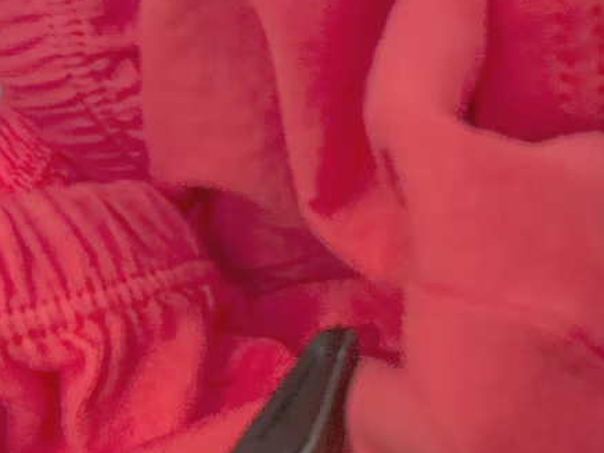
estimated depth of the surface at 139,423 ... 10.2 centimetres.
deeper object, the surface at 0,150 vs the surface at 137,227 ... The surface at 0,150.
the surface at 56,330 z distance from camera ... 9.5 centimetres.
distance from the surface at 151,377 to the surface at 139,423 ... 0.7 centimetres.
distance camera to the surface at 150,319 ... 10.2 centimetres.
the surface at 144,373 distance from lens ... 10.3 centimetres.
spatial distance the surface at 150,319 to the surface at 56,330 ... 1.2 centimetres.
